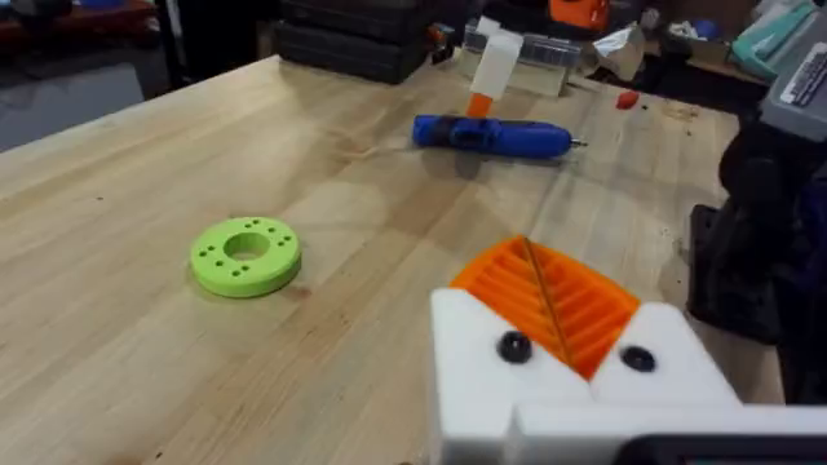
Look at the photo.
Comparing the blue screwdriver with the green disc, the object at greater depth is the blue screwdriver.
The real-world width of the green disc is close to 8.7cm.
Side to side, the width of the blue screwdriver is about 4.2cm.
